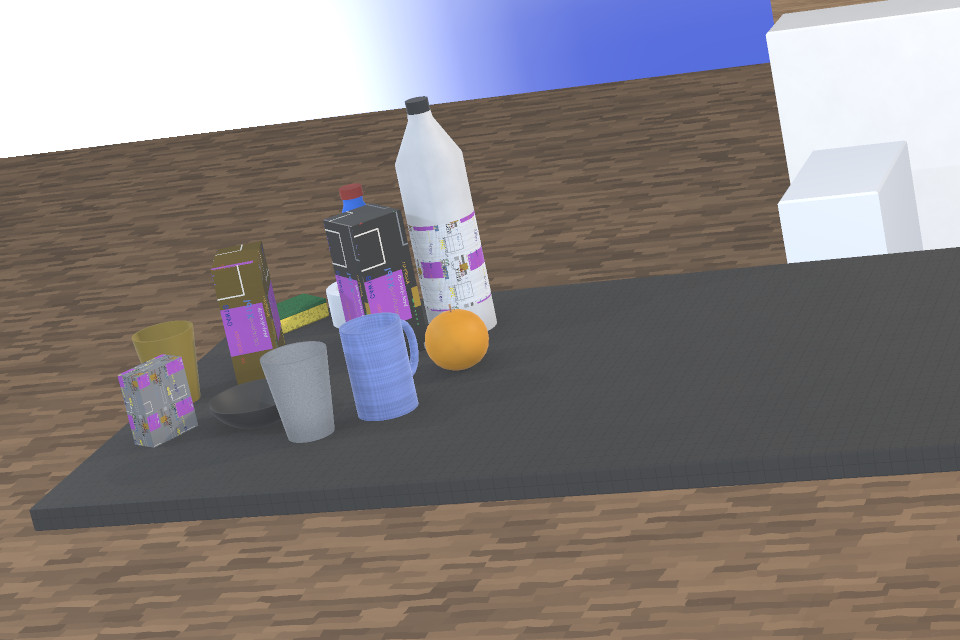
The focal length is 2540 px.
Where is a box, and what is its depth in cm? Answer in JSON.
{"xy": [158, 400], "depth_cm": 310.1}
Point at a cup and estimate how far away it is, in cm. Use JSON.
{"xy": [301, 389], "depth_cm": 298.3}
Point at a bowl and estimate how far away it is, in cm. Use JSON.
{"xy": [246, 406], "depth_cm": 315.5}
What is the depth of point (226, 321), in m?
3.24
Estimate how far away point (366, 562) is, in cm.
448.1
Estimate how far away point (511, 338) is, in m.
3.24
